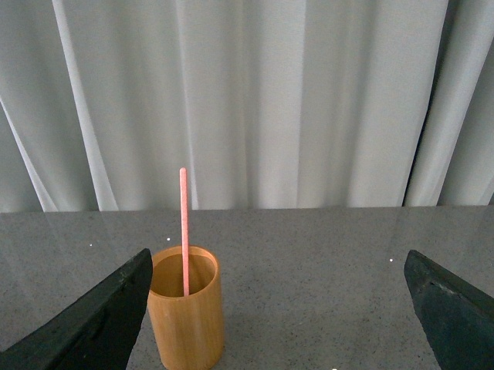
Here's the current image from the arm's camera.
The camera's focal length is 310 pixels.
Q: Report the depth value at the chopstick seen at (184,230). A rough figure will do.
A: That's 0.34 metres.
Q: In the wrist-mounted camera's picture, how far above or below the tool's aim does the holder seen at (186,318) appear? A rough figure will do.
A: It's 0.19 metres down.
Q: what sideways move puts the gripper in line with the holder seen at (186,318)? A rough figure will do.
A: Around 0.07 metres to the left.
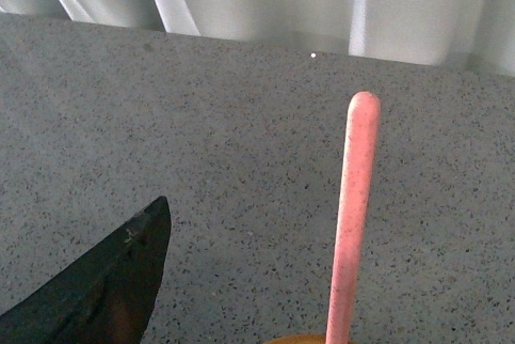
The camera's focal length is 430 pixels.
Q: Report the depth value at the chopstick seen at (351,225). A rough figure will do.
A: That's 0.11 metres.
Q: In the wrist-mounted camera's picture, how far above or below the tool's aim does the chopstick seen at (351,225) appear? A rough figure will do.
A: It's 0.01 metres down.
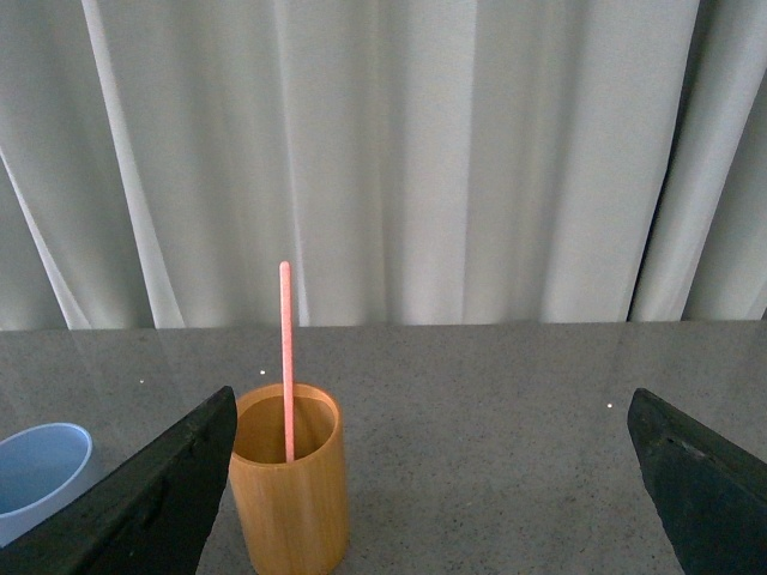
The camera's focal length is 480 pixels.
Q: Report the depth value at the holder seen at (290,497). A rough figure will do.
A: That's 0.30 metres.
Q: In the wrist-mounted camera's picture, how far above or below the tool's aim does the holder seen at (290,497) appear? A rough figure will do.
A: It's 0.19 metres down.
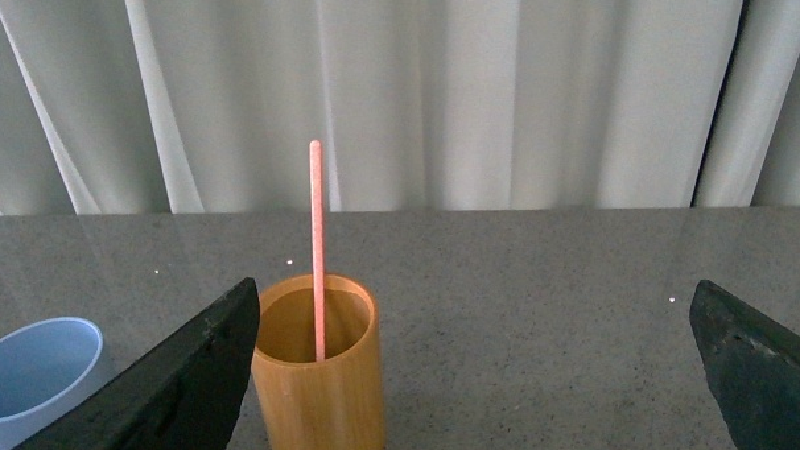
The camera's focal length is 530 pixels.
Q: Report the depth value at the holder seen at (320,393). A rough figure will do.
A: That's 0.29 metres.
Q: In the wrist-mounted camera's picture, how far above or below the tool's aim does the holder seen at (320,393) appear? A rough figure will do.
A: It's 0.18 metres down.
